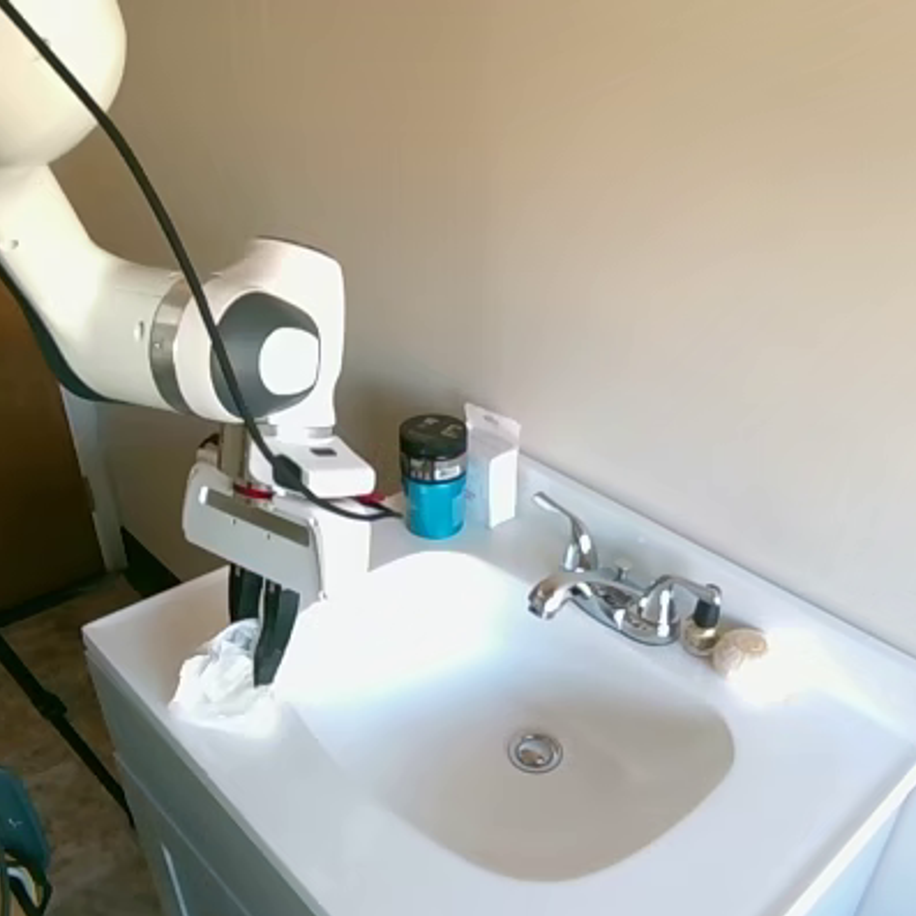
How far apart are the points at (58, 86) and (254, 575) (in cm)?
41.9
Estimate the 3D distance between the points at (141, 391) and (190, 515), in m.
0.192
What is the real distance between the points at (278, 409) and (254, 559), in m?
0.151
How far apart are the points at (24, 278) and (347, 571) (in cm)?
28.1
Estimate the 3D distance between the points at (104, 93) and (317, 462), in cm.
28.8
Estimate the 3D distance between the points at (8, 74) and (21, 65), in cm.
0.7
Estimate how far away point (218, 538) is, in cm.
74.7
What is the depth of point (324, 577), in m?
0.660
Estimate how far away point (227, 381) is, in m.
0.571
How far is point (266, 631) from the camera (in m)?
0.728
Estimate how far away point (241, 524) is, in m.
0.725
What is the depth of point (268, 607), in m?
0.723
